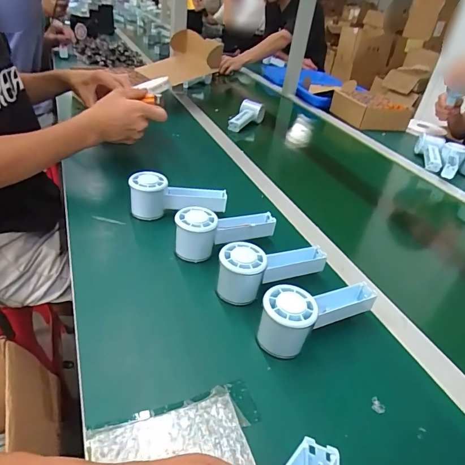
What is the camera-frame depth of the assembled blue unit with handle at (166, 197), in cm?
56.7
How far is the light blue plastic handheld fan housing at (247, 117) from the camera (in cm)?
99.7
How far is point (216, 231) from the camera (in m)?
0.490
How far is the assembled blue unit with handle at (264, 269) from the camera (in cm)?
45.9
